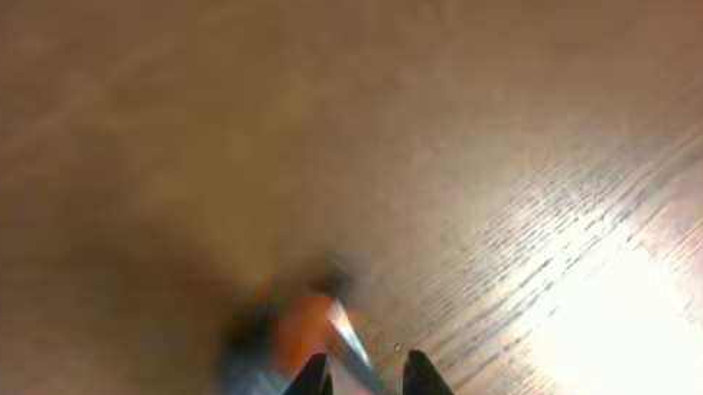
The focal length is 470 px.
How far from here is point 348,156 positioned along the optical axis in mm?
186

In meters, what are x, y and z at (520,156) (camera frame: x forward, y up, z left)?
(0.203, 0.018, -0.074)

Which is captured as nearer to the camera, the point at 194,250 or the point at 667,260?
the point at 194,250

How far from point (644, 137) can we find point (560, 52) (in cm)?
6.0

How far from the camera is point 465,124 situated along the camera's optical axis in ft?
0.646

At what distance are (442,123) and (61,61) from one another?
140 millimetres

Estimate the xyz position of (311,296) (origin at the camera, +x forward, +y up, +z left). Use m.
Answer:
(0.185, -0.039, 0.016)

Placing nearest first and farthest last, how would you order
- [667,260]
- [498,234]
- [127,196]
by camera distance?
[127,196] → [498,234] → [667,260]

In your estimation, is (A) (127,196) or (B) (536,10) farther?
(B) (536,10)

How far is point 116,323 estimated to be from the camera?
0.169 metres

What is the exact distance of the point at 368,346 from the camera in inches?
7.50

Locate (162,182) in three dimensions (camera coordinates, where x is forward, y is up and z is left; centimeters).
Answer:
(17.2, 0.5, 6.8)

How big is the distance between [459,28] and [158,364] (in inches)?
6.98

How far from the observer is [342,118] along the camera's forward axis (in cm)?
18.5

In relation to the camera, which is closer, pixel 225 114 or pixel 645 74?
pixel 225 114

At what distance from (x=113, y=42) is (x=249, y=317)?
0.110 meters

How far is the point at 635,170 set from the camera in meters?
0.217

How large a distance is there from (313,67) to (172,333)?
113mm

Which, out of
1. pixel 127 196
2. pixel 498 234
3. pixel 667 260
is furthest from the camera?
pixel 667 260

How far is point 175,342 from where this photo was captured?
0.571ft

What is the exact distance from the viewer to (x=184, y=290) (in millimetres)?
174

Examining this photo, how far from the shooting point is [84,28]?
0.165 metres

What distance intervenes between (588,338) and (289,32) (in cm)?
19.0
